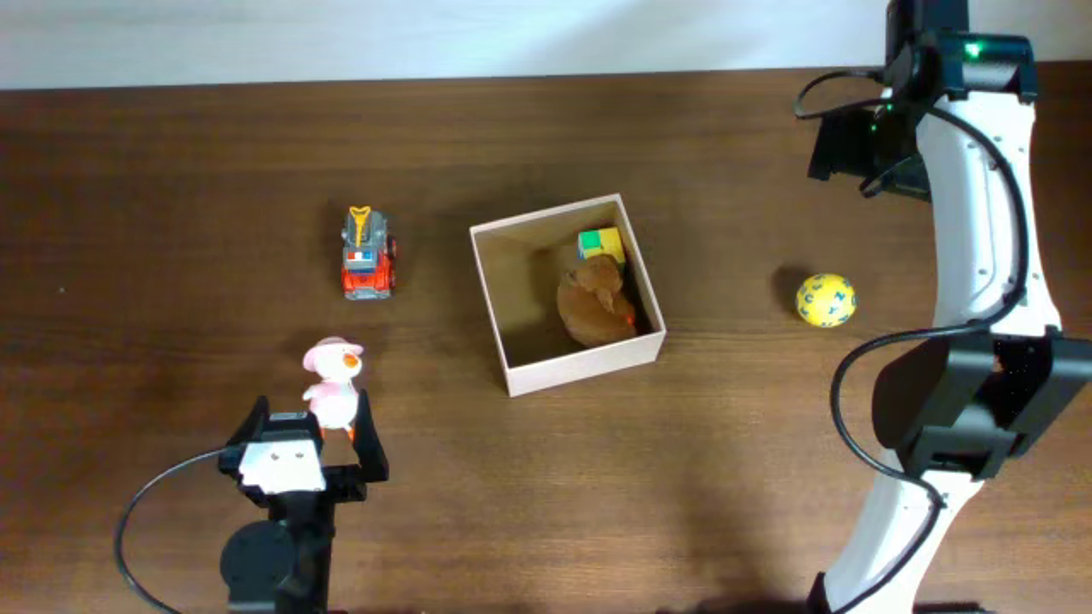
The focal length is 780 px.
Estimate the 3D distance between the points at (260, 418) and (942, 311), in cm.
60.6
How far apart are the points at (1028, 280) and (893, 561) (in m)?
0.252
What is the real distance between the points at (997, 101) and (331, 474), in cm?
60.3
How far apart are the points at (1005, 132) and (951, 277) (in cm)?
10.9
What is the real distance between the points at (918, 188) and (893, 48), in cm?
14.0
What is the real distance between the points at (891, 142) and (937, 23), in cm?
10.0
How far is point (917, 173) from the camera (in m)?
0.731
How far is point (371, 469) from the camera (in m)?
0.734
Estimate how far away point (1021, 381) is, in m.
0.543
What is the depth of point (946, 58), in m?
0.558
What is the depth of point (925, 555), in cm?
61.6
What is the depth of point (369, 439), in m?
0.708
